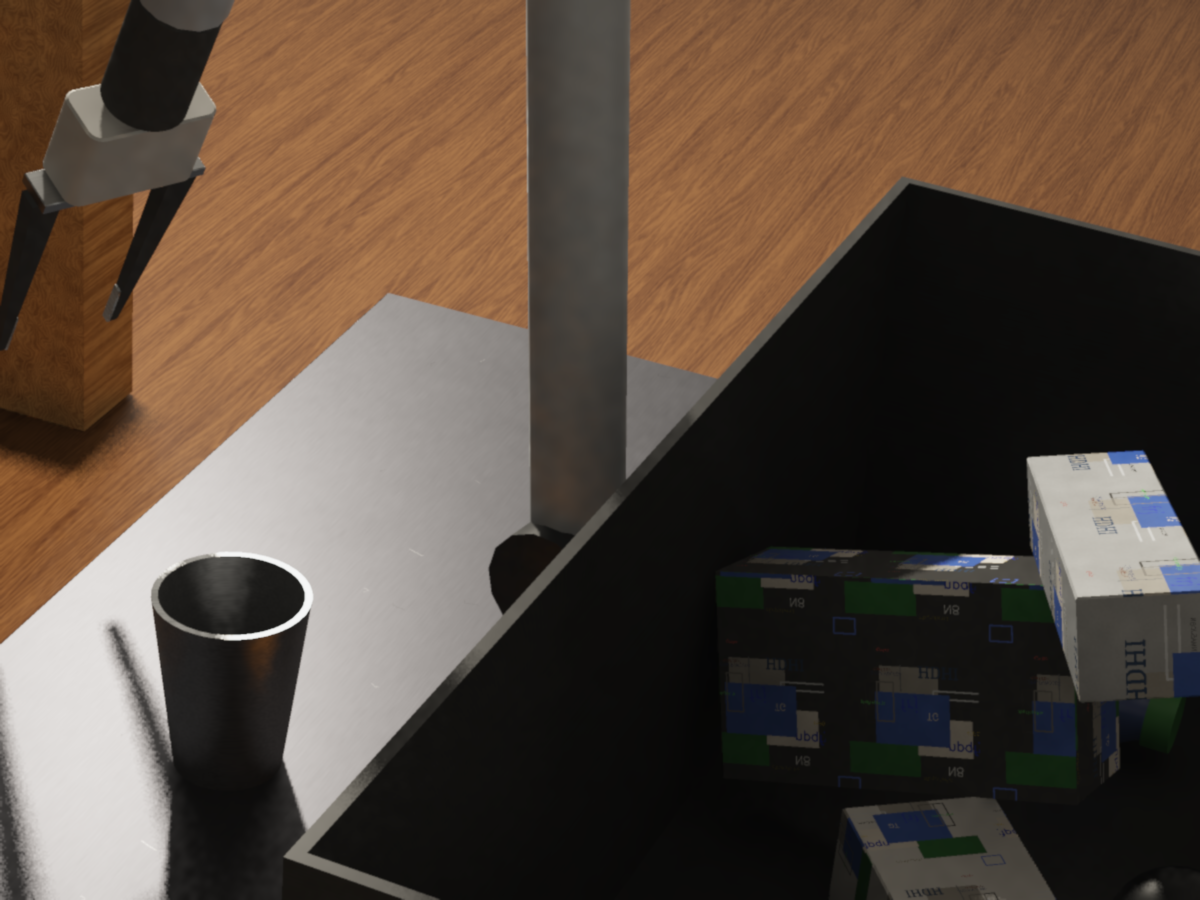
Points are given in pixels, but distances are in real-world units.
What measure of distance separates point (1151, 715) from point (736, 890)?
21.9 centimetres

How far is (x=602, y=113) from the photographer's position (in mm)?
1174

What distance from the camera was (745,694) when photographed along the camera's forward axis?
123.2 cm

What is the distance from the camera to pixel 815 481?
1.355 m

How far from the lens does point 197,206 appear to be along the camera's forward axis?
334.9 cm

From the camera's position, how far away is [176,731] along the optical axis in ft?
4.158

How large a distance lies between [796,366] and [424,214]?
2.148 meters

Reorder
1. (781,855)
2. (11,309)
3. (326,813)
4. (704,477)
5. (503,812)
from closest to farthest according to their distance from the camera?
(326,813) → (503,812) → (704,477) → (781,855) → (11,309)

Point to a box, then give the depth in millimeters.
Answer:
(1116, 575), 1039 millimeters

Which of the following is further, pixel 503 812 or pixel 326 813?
pixel 503 812

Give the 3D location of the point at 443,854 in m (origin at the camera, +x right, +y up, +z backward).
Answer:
(-0.054, -0.141, -1.007)

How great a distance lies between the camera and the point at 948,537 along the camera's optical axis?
1.442 m

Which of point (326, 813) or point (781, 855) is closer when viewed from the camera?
point (326, 813)

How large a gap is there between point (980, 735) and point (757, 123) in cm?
257.0

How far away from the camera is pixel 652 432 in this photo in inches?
62.54

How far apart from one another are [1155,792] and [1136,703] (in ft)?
0.141

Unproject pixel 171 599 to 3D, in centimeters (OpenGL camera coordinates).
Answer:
(-18.8, -6.6, -126.9)

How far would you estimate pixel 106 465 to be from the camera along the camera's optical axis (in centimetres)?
282.5
